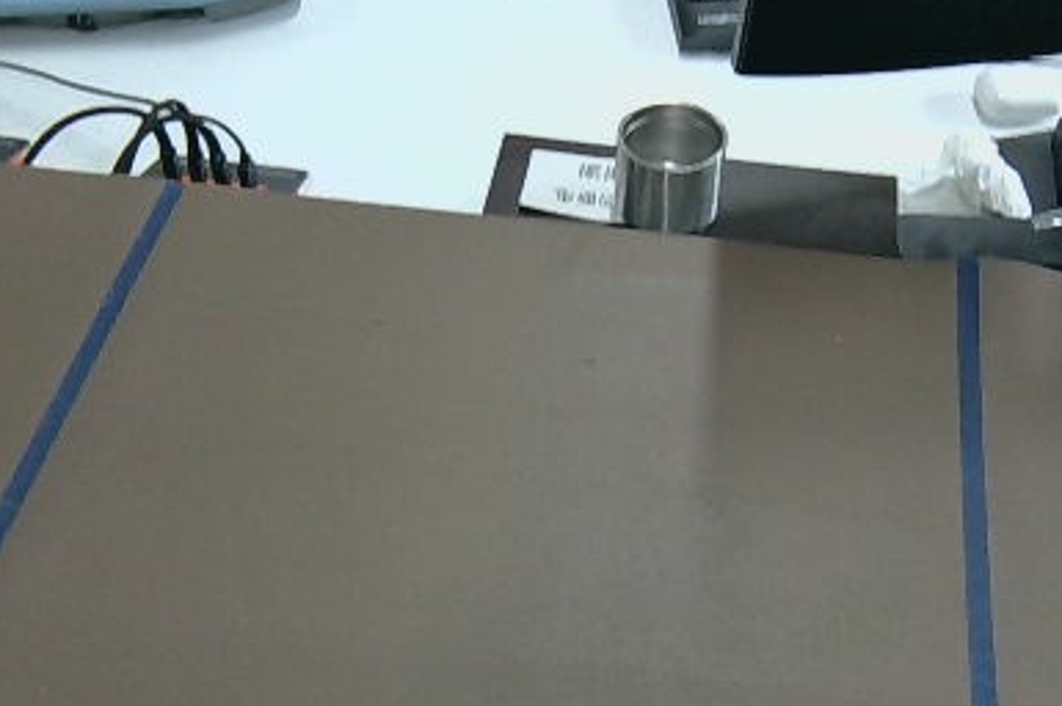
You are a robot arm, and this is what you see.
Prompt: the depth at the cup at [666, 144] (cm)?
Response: The depth is 66.0cm.

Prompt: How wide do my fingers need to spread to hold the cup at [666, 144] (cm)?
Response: Looks like 5.2cm.

